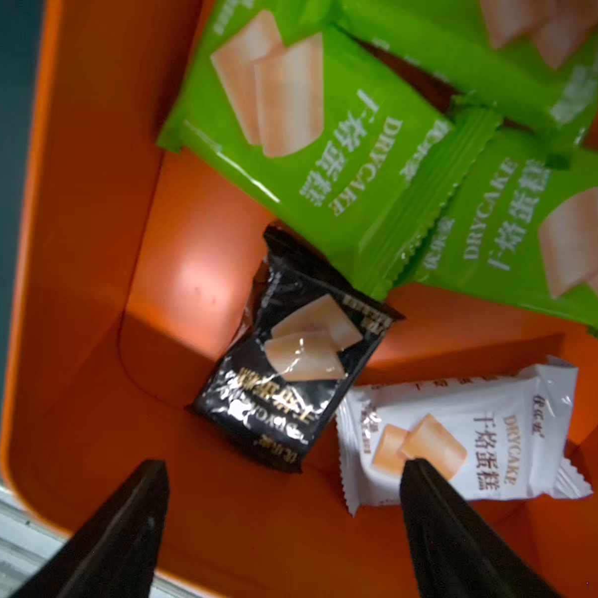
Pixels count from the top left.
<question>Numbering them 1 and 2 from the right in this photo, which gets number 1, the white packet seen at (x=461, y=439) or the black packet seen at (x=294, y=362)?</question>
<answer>The white packet.</answer>
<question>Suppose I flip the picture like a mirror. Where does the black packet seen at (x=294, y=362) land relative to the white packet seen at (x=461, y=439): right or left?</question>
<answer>Right.</answer>
